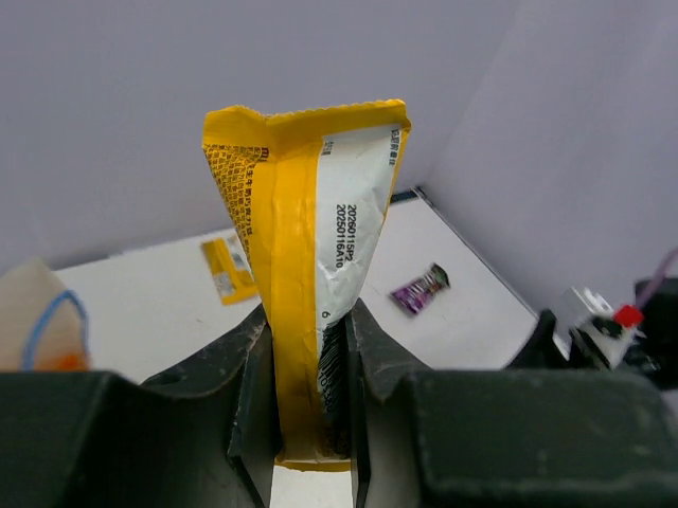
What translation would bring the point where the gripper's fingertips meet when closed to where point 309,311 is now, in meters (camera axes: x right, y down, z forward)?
(0.000, -0.003, -0.040)

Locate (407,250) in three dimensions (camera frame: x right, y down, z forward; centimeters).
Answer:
(15.9, -1.6, 86.7)

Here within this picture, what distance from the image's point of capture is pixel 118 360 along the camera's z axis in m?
0.577

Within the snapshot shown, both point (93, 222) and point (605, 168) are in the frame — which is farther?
point (605, 168)

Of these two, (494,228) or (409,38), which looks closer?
(409,38)

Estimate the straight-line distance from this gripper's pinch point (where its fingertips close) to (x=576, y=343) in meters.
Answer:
0.414

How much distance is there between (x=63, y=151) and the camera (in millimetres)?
527

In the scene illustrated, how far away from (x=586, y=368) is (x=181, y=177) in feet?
1.977

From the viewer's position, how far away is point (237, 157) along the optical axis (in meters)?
0.116

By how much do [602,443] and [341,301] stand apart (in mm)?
83

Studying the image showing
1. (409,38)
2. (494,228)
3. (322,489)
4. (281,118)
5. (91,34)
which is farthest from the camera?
(494,228)

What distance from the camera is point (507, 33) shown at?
780mm

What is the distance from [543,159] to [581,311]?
18.61 inches

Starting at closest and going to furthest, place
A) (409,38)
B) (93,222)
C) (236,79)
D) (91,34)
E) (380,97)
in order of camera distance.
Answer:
1. (91,34)
2. (236,79)
3. (93,222)
4. (409,38)
5. (380,97)

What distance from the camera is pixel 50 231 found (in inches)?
23.72

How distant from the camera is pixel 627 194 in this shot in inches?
27.00

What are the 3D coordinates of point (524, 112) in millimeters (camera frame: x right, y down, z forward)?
(372, -279, 792)

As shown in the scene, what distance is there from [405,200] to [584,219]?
14.60 inches

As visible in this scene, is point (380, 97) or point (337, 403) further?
point (380, 97)

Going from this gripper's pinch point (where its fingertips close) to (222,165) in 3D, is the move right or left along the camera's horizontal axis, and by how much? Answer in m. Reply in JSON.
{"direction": "left", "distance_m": 0.025}

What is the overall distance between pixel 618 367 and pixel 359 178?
457 millimetres

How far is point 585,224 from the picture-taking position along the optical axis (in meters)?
0.754

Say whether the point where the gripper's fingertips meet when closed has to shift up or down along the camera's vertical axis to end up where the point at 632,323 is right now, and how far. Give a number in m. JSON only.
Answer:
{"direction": "down", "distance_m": 0.044}

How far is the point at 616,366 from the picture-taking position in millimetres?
429

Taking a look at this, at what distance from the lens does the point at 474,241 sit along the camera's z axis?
97.4 centimetres

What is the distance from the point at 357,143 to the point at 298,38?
0.546 meters

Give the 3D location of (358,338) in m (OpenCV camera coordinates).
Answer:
(0.007, 0.019, 0.101)
